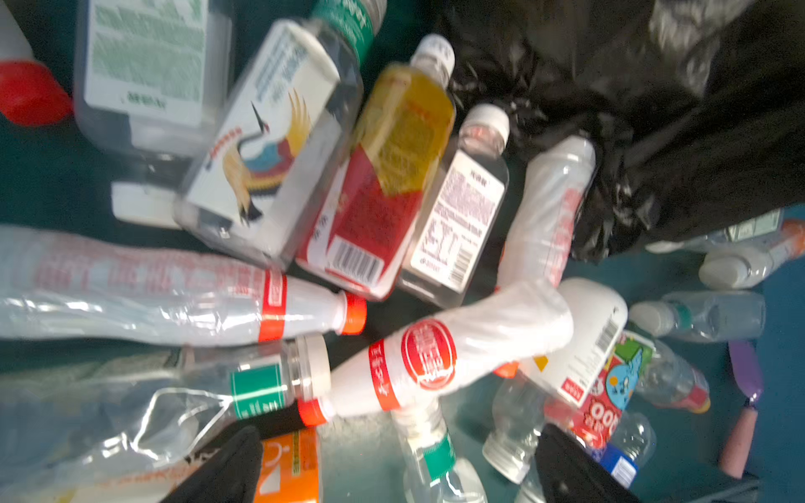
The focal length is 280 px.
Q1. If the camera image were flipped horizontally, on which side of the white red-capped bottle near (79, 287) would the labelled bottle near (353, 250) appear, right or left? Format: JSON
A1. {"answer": "left"}

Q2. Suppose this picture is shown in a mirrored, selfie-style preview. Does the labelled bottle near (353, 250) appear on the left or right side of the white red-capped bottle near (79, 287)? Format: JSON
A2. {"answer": "left"}

